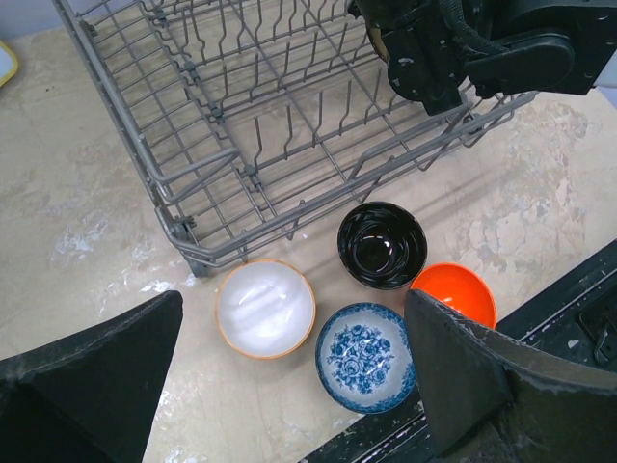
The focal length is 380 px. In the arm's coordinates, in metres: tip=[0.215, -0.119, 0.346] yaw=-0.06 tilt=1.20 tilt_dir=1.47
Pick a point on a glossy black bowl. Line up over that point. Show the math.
Glossy black bowl: at (382, 240)
Spot straight below the gripper: (272, 350)
Error right in the image ≈ 0.142 m
Error up in the image ≈ 0.143 m
Image right, in the arm's axes = (cos(yaw), sin(yaw)) = (cos(-0.06), sin(-0.06)) = (0.998, -0.060)
Image up, in the arm's axes = (-sin(yaw), cos(yaw)) = (0.060, 0.998)
Move = error right × image right + error up × image up = 0.142 × (0.998, -0.060) + 0.143 × (0.060, 0.998) = (0.150, 0.134) m
Target = tip + move = (0.215, -0.119) + (0.150, 0.134) = (0.365, 0.015) m
Length of the move = √(0.150² + 0.134²) = 0.201 m
Lined up before the move (within 0.02 m)? 0.201 ≥ 0.02, so no
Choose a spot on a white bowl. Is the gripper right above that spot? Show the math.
White bowl: at (264, 309)
Spot straight below the gripper: (272, 350)
Error right in the image ≈ -0.011 m
Error up in the image ≈ 0.049 m
Image right, in the arm's axes = (cos(yaw), sin(yaw)) = (cos(-0.06), sin(-0.06)) = (0.998, -0.060)
Image up, in the arm's axes = (-sin(yaw), cos(yaw)) = (0.060, 0.998)
Move = error right × image right + error up × image up = -0.011 × (0.998, -0.060) + 0.049 × (0.060, 0.998) = (-0.008, 0.050) m
Target = tip + move = (0.215, -0.119) + (-0.008, 0.050) = (0.207, -0.069) m
Length of the move = √((-0.008)² + 0.050²) = 0.051 m
Lined up (within 0.02 m)? 0.051 ≥ 0.02, so no
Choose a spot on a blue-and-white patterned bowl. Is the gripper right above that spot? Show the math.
Blue-and-white patterned bowl: at (362, 354)
Spot straight below the gripper: (272, 350)
Error right in the image ≈ 0.112 m
Error up in the image ≈ -0.002 m
Image right, in the arm's axes = (cos(yaw), sin(yaw)) = (cos(-0.06), sin(-0.06)) = (0.998, -0.060)
Image up, in the arm's axes = (-sin(yaw), cos(yaw)) = (0.060, 0.998)
Move = error right × image right + error up × image up = 0.112 × (0.998, -0.060) + (-0.002) × (0.060, 0.998) = (0.112, -0.009) m
Target = tip + move = (0.215, -0.119) + (0.112, -0.009) = (0.327, -0.128) m
Length of the move = √(0.112² + (-0.009)²) = 0.112 m
Lined up (within 0.02 m)? 0.112 ≥ 0.02, so no
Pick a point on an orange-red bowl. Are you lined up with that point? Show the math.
Orange-red bowl: at (450, 284)
Spot straight below the gripper: (272, 350)
Error right in the image ≈ 0.223 m
Error up in the image ≈ 0.083 m
Image right, in the arm's axes = (cos(yaw), sin(yaw)) = (cos(-0.06), sin(-0.06)) = (0.998, -0.060)
Image up, in the arm's axes = (-sin(yaw), cos(yaw)) = (0.060, 0.998)
Move = error right × image right + error up × image up = 0.223 × (0.998, -0.060) + 0.083 × (0.060, 0.998) = (0.228, 0.069) m
Target = tip + move = (0.215, -0.119) + (0.228, 0.069) = (0.443, -0.050) m
Length of the move = √(0.228² + 0.069²) = 0.238 m
Lined up (within 0.02 m)? 0.238 ≥ 0.02, so no
